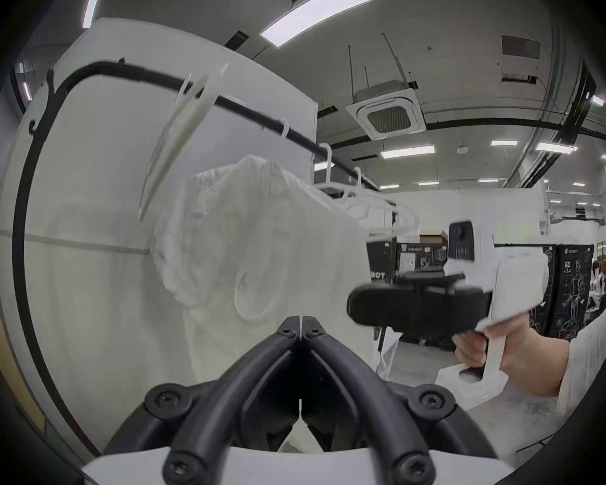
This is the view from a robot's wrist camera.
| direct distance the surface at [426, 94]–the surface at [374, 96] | 1.84 m |
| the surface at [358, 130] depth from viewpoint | 4.19 m |
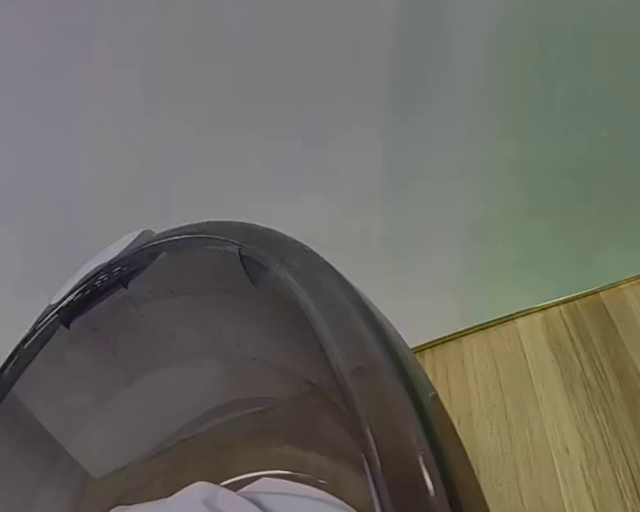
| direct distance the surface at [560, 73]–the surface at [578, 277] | 0.20 m |
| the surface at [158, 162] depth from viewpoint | 0.45 m |
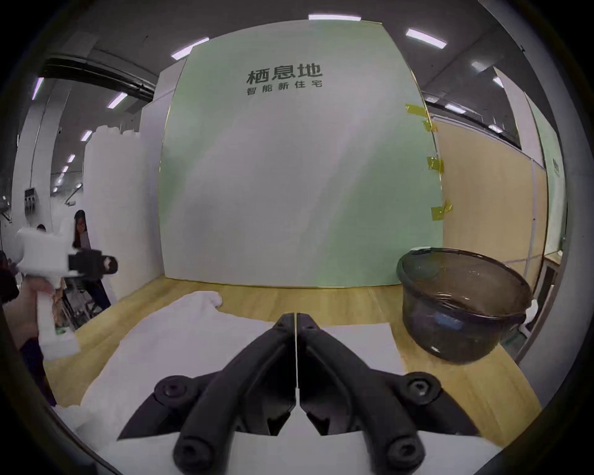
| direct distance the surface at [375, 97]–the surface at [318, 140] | 0.31 m |
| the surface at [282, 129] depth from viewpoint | 0.53 m |
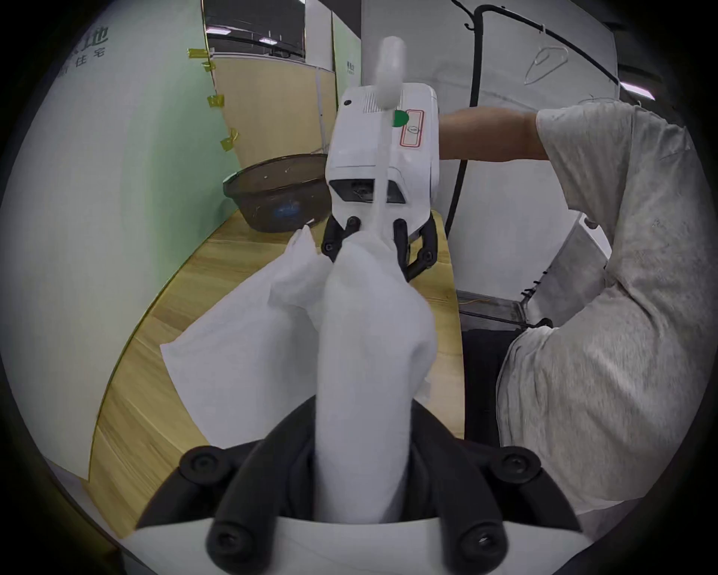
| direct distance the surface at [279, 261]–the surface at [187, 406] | 0.35 m |
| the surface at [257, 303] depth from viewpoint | 0.38 m |
